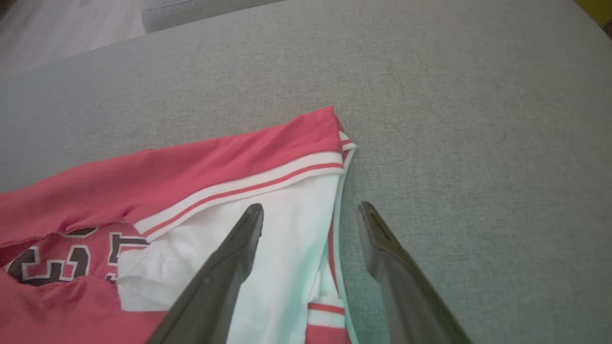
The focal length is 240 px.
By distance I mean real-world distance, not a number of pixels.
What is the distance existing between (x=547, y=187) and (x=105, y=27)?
64.80 inches

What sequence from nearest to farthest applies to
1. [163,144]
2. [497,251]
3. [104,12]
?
[497,251] → [163,144] → [104,12]

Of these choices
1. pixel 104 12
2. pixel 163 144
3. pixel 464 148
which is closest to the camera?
pixel 464 148

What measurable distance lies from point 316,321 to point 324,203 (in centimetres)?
7.2

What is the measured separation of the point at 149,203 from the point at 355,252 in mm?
158

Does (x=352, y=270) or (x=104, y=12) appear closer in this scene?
(x=352, y=270)

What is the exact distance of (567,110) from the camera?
0.176m

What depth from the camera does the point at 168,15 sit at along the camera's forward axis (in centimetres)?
41.5

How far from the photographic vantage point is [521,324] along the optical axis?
0.136 metres

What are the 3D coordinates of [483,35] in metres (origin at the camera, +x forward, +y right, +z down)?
(0.214, 0.166, -0.148)

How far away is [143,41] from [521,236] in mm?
442

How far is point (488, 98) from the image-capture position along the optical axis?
0.613 ft

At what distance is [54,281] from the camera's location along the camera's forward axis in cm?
18.8

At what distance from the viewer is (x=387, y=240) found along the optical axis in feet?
0.273

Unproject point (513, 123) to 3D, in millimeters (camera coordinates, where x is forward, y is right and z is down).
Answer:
(177, 159, -52)

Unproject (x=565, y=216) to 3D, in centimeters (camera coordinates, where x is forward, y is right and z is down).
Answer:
(15.0, 17.4, 1.7)

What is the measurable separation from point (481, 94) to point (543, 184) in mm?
83

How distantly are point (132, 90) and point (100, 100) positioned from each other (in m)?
0.042

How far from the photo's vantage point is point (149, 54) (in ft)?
0.914

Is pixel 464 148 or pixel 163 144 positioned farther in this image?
pixel 163 144

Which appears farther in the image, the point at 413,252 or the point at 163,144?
the point at 163,144

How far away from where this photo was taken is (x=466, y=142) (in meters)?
0.176

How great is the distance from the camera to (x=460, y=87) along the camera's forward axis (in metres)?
0.194
